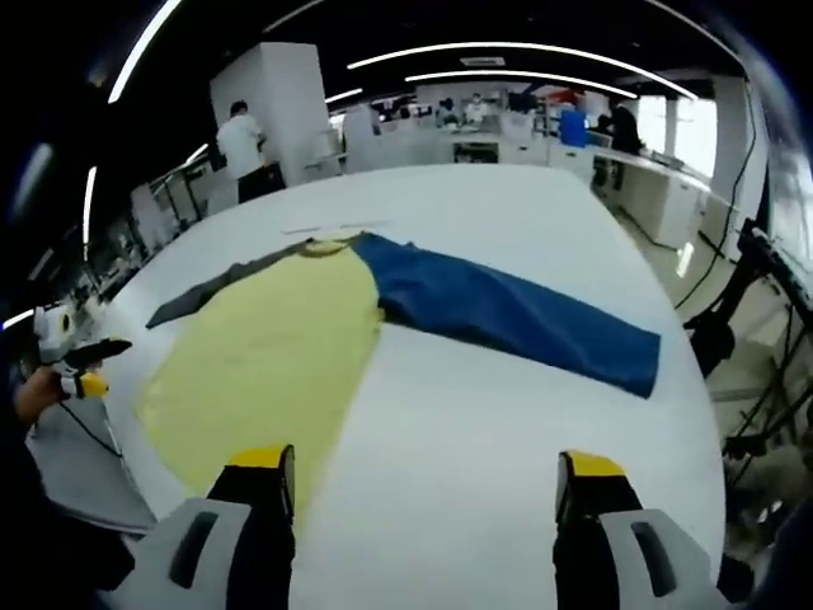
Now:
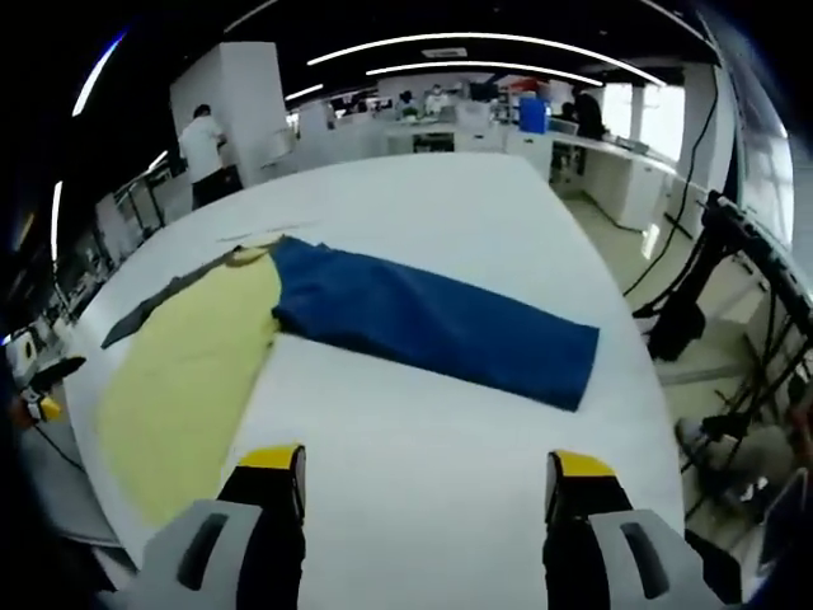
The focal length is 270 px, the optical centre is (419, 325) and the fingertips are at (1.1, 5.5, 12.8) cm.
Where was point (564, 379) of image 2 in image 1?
[638, 374]
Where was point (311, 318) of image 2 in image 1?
[421, 310]
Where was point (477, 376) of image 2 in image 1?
[575, 368]
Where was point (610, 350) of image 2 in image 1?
[669, 354]
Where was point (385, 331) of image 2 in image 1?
[493, 325]
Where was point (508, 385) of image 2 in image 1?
[599, 377]
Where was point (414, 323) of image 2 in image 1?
[517, 320]
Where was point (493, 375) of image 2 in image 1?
[587, 367]
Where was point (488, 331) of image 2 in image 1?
[577, 330]
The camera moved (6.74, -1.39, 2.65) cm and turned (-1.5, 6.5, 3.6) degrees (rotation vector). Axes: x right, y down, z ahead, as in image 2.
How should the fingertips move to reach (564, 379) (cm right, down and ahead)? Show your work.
Same point in image 1: (638, 374)
Lens distortion: too large to triangulate
Estimated depth ~ 17.0 cm
Right of the camera ~ 10.4 cm
Down from the camera ~ 3.9 cm
Offset = (right, down, depth) - fingertips = (10.4, 3.9, 17.0) - (1.1, 5.5, 12.8) = (9.3, -1.6, 4.2) cm
Between the fingers? no
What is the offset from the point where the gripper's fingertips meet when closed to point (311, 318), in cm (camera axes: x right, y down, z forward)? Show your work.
Same point in image 1: (421, 310)
Lens distortion: too large to triangulate
Estimated depth ~ 23.6 cm
Right of the camera ~ -9.9 cm
Down from the camera ~ -0.7 cm
Offset = (right, down, depth) - fingertips = (-9.9, -0.7, 23.6) - (1.1, 5.5, 12.8) = (-11.0, -6.2, 10.8) cm
Between the fingers? no
